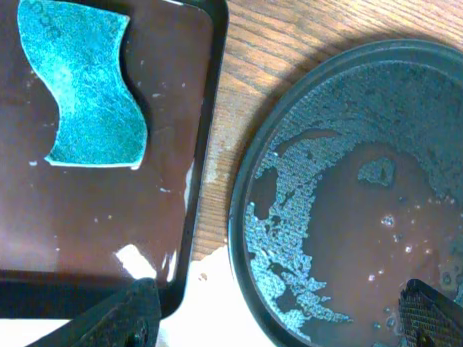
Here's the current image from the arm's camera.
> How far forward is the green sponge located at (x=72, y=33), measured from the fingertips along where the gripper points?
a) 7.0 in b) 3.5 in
a
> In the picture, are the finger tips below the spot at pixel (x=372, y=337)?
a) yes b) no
b
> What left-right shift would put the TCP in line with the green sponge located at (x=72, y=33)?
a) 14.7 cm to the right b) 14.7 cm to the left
b
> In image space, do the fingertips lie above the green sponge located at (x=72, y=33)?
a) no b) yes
a
